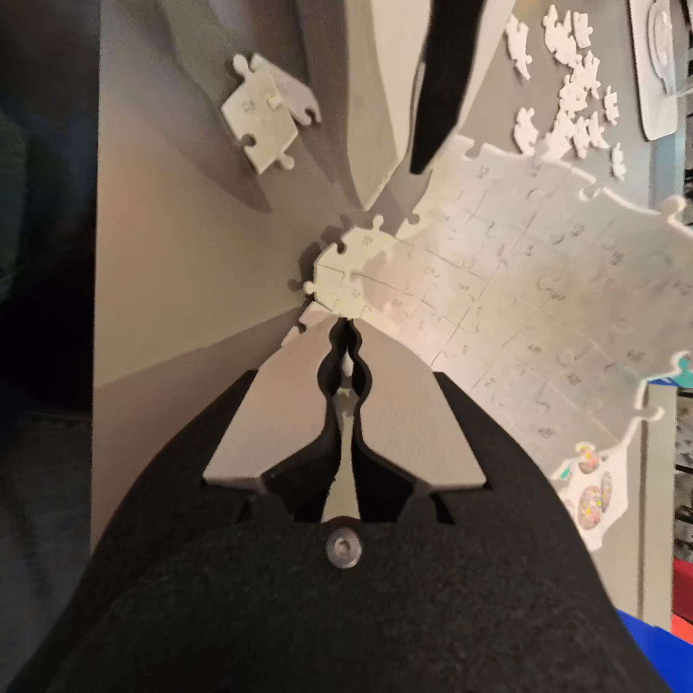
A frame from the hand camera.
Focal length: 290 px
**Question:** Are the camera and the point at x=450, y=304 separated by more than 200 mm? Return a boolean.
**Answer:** False

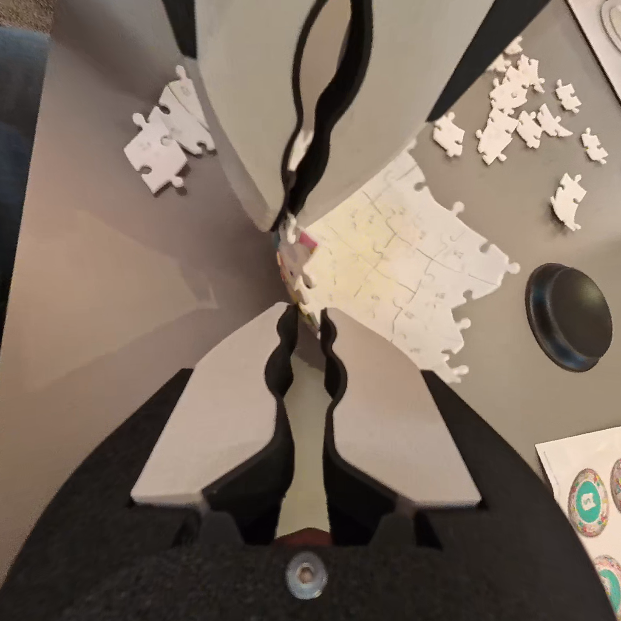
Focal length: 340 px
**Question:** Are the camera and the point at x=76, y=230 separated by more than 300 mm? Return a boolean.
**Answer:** False

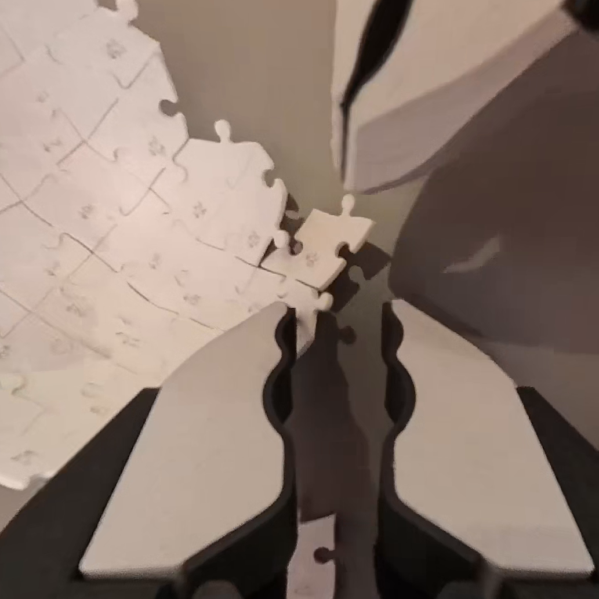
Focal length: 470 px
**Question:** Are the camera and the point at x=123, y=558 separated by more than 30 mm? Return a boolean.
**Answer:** True

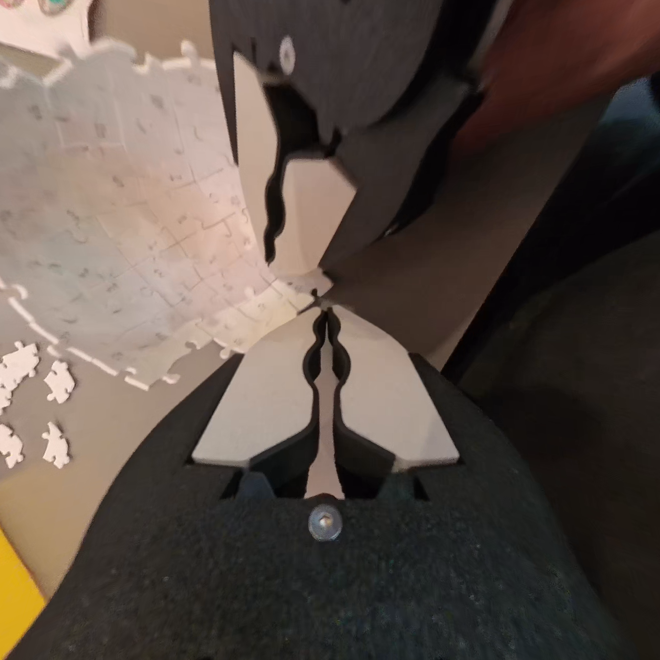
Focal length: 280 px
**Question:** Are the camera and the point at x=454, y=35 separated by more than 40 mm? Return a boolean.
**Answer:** True

